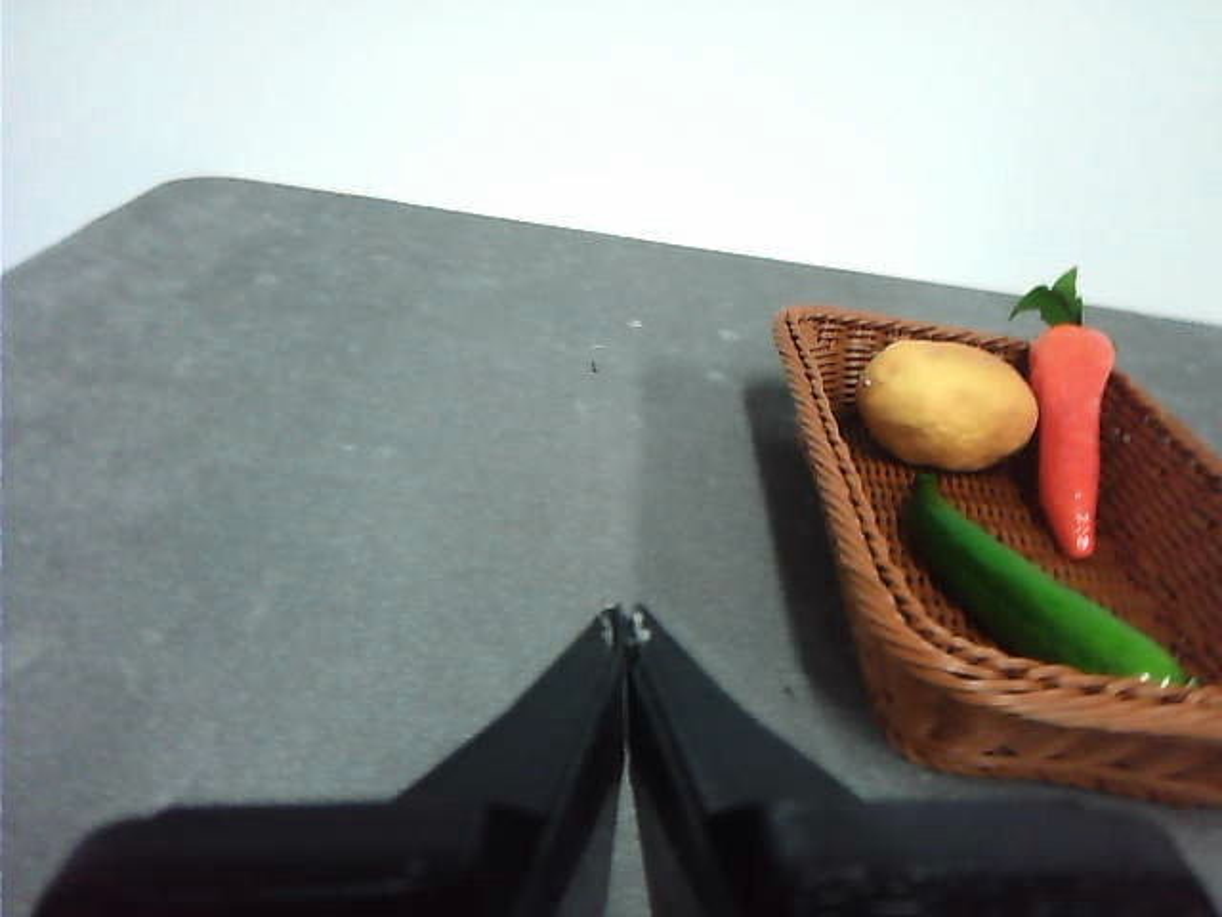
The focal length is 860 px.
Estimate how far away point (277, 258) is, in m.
0.57
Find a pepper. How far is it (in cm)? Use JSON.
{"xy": [1030, 598], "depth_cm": 31.4}
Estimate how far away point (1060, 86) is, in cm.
70.8
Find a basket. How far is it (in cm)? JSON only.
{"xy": [900, 631], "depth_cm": 24.9}
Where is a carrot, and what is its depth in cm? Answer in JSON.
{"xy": [1074, 436], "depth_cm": 41.3}
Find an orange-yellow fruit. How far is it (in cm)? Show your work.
Pixel: (948, 405)
Endpoints: (855, 398), (1038, 414)
Size in the image = √((1038 − 855)² + (414 − 398)²) = 184 px
Actual size ≈ 8.6 cm
Distance = focal length × actual size ÷ size in the image = 860 × 8.6 ÷ 184 = 40.2 cm
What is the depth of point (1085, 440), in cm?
41.1
